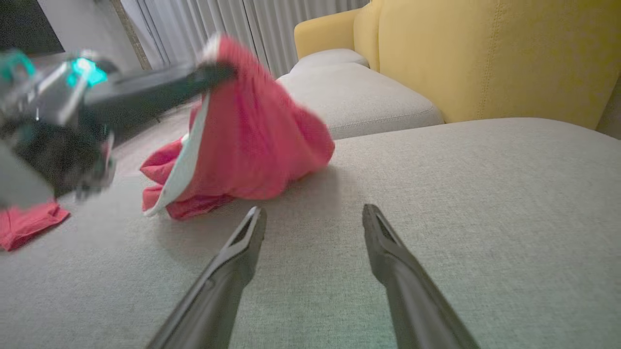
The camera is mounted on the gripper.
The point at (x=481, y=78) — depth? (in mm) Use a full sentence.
The point at (x=481, y=78) has a depth from the camera of 491 millimeters.

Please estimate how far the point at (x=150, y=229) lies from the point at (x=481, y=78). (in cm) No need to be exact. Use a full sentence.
As the crow flies, the point at (x=150, y=229) to the point at (x=481, y=78) is 65 centimeters.

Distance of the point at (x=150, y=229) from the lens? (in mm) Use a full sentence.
Along the camera's viewing axis, the point at (x=150, y=229) is 273 millimeters out.

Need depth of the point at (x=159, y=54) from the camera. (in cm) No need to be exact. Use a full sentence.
The point at (x=159, y=54) has a depth from the camera of 330 centimeters.

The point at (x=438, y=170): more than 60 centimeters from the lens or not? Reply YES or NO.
NO.

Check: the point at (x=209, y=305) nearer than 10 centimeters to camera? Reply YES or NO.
YES.

